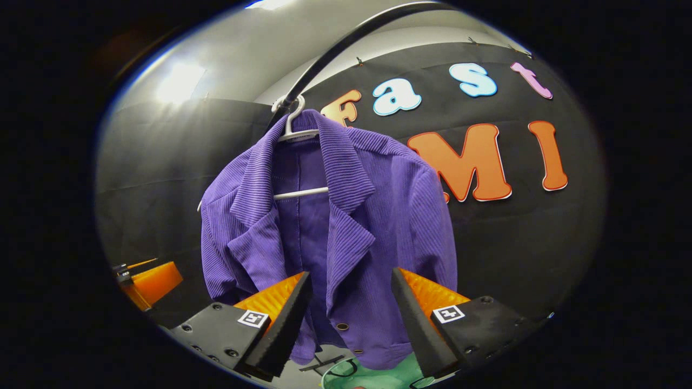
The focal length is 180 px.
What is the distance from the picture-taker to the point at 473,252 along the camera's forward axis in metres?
0.494

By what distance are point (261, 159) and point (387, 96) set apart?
789mm

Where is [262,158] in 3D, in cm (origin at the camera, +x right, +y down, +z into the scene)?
(-12.1, -6.5, 22.1)

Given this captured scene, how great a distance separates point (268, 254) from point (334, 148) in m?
0.179

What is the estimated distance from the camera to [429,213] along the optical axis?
17.7 centimetres

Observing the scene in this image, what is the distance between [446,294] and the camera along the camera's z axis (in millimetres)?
83

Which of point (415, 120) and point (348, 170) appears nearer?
point (348, 170)

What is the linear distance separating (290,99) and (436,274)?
36.2 centimetres

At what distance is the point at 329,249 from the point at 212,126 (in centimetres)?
128.1

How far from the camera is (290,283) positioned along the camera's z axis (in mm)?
114

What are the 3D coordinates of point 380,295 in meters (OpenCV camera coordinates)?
(0.049, 0.164, 0.219)

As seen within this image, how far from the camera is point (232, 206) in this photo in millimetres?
208

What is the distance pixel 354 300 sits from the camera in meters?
0.231

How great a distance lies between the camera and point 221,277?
207 mm

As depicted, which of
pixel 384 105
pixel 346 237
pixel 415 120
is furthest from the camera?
pixel 384 105

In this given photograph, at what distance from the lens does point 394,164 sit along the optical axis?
0.714ft

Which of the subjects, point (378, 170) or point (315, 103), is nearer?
point (378, 170)
